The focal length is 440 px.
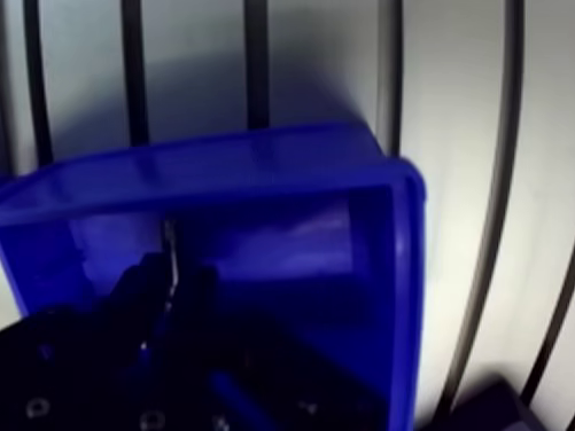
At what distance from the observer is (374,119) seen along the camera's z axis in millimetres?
161

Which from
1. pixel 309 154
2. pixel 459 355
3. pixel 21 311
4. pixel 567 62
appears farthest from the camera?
pixel 459 355

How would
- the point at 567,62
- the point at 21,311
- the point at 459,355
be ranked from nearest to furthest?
1. the point at 567,62
2. the point at 21,311
3. the point at 459,355

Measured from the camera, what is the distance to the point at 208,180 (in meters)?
0.109

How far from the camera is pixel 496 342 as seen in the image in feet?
0.638

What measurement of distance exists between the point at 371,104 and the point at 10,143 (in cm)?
16.4

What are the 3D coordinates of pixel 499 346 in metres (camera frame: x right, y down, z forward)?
(0.108, 0.065, 0.196)

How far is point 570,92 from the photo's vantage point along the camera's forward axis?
5.83 inches

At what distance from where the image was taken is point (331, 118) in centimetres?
16.3

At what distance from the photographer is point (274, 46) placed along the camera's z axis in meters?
0.154

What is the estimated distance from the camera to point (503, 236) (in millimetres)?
174

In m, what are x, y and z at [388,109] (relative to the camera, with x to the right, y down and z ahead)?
(0.039, -0.041, 0.165)

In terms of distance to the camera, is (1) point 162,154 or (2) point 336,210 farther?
(2) point 336,210

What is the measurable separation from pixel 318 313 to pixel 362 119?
0.285 ft

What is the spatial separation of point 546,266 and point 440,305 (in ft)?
0.181

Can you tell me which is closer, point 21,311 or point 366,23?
point 366,23

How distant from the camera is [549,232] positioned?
171 mm

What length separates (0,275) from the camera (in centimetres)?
19.3

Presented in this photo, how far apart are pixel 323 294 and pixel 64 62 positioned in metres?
0.151

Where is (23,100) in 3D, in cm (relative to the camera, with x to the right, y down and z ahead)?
(-11.9, -5.4, 17.0)

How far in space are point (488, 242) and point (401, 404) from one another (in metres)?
0.094

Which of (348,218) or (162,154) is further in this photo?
(348,218)

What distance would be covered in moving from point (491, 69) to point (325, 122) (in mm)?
69
